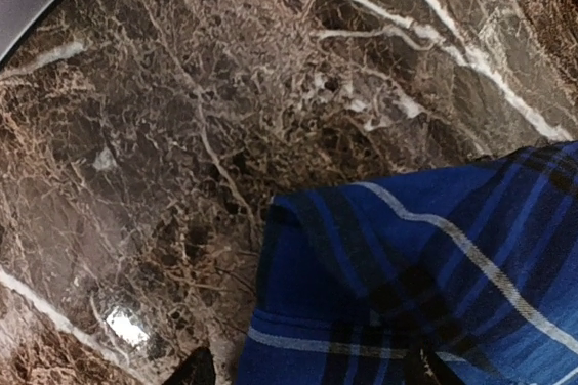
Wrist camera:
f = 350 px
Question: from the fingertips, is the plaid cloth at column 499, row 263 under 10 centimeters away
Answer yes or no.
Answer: yes

